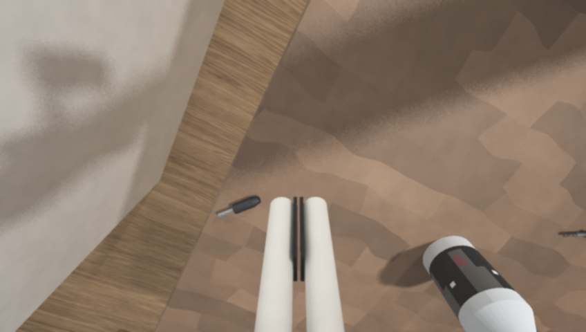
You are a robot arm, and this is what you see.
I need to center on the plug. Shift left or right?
left
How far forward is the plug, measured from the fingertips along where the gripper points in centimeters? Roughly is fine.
11 centimetres
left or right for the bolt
right
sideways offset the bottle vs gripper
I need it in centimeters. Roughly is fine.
15 centimetres right
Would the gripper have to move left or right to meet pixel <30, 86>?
left
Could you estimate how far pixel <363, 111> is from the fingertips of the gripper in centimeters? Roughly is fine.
15 centimetres
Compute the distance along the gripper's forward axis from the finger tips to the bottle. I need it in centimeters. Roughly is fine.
6 centimetres
